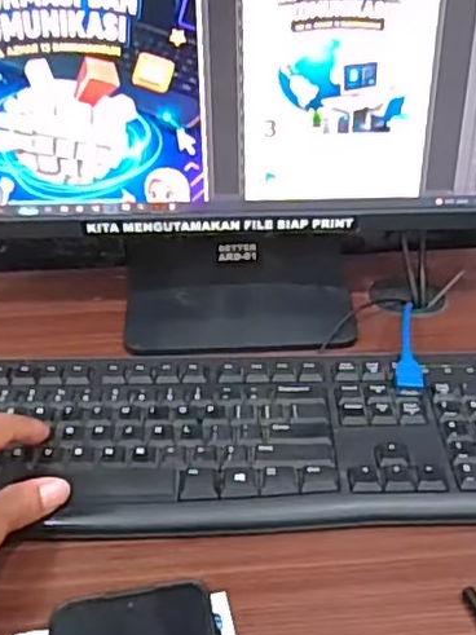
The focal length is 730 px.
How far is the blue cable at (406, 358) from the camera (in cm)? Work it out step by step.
Edge pixels: (409, 303), (409, 389)
True span ~ 6.4 cm
Span in the image = 389 - 303 = 86 px
Distance = focal length * true span / span in the image = 730 * 6.4 / 86 = 54.3 cm
